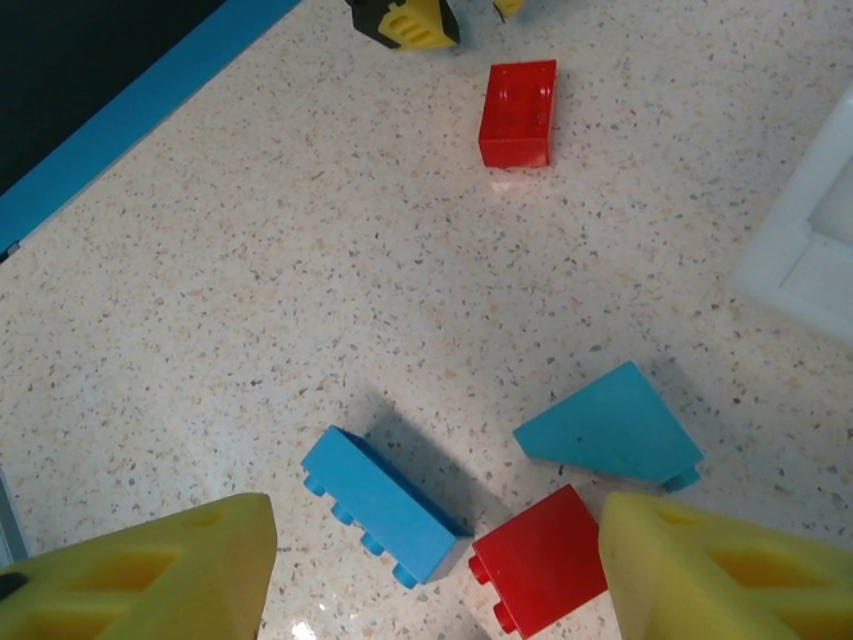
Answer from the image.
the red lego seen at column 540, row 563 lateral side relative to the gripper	right
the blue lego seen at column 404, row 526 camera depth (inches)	7
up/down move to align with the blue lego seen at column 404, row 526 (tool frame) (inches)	down by 3
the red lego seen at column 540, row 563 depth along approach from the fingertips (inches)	2
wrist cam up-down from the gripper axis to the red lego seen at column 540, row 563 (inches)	down by 3
